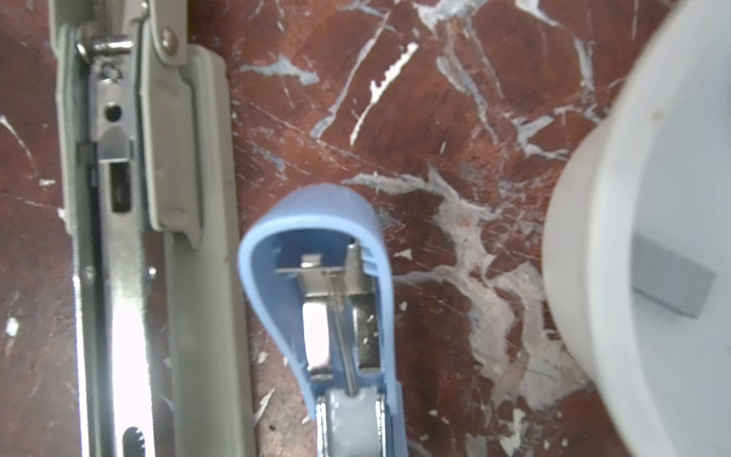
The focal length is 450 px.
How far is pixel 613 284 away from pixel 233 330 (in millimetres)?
99

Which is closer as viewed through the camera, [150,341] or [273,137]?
[150,341]

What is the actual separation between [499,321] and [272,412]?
69mm

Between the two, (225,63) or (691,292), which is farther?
(225,63)

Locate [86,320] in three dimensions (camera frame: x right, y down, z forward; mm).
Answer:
(-61, 19, 107)

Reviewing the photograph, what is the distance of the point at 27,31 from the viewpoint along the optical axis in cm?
14.2

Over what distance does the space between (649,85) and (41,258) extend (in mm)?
156

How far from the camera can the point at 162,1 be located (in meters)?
0.114

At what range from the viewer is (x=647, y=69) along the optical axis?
0.058m

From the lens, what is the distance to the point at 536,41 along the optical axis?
0.410 feet

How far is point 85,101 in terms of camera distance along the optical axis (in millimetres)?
112

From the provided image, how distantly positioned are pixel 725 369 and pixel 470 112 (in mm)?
97

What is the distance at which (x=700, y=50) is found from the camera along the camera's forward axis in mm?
57

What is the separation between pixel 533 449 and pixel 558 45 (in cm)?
10.8

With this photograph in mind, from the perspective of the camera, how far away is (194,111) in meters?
0.126

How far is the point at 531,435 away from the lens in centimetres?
12.3

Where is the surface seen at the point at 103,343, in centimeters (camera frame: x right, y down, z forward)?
(-5.9, 2.5, 10.9)

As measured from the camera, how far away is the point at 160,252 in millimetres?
111

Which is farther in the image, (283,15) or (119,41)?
(283,15)

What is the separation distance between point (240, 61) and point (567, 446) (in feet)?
0.455

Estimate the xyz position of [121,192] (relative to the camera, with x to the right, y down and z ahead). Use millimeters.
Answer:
(-55, -7, 111)
